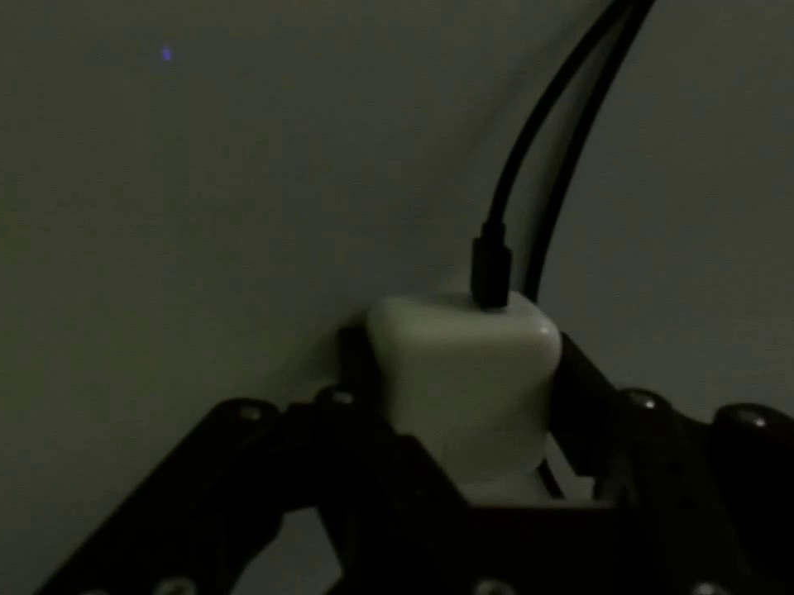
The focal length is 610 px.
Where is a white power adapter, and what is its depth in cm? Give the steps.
Location: (466, 380)
Edge pixels: (384, 399), (548, 393)
Apparent size = √((548 - 384)² + (399 - 393)²) = 164 px
True size ≈ 3.9 cm
Distance = focal length · true size / apparent size = 610 · 3.9 / 164 = 14.5 cm
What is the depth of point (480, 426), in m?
0.145
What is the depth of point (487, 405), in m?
0.144
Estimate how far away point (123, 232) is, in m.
0.149
